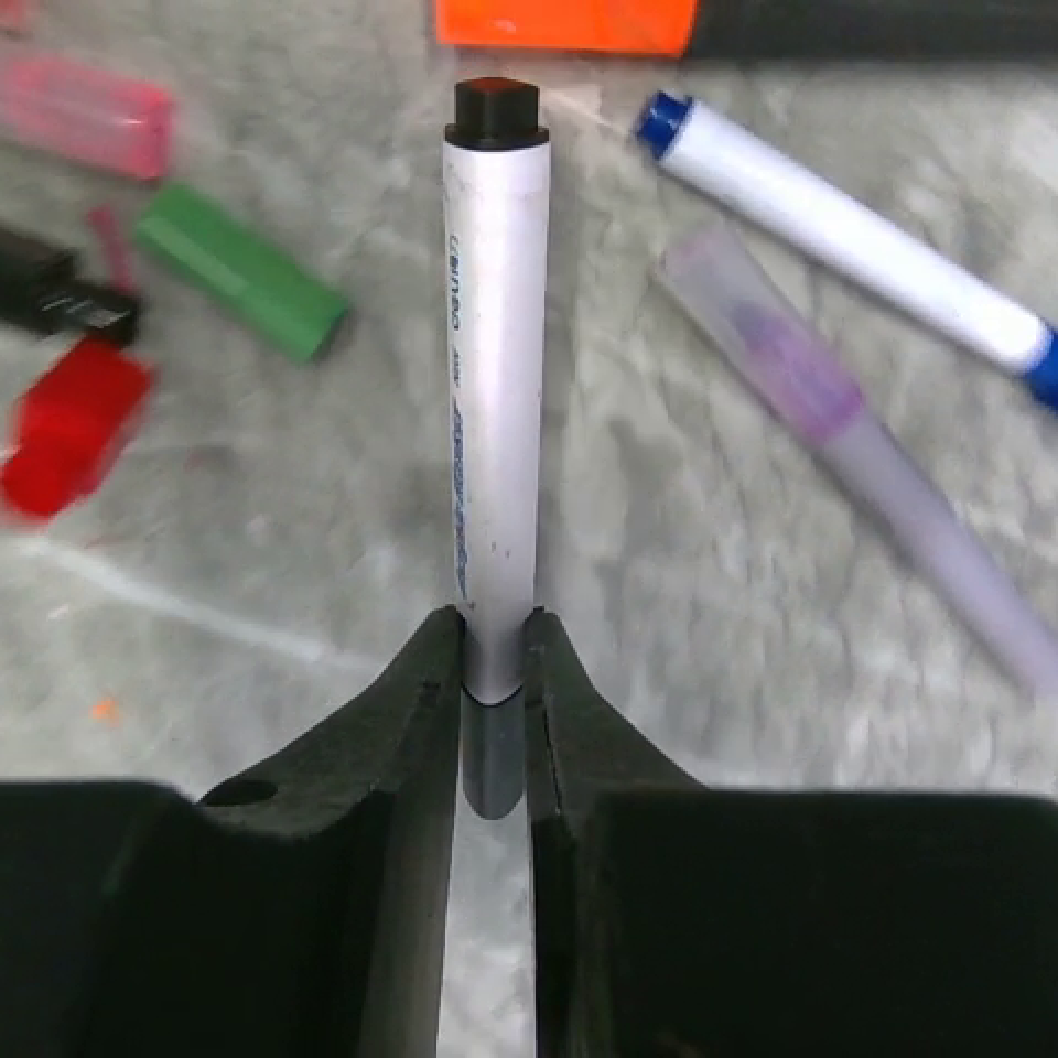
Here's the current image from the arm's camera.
**Grasp planning: width of the green cap at (186,230)? Give it in centimetres.**
1.1 centimeters.

**Longest side of the green cap at (186,230) — how long?
A: 3.1 centimeters
B: 5.8 centimeters**
A

**What's the depth to the green cap at (186,230)?
A: 12.4 centimeters
B: 18.7 centimeters**
A

**Could you work out the distance between the slim white pen at (710,274) and the green cap at (186,230)?
A: 14.8 centimeters
B: 7.7 centimeters**
B

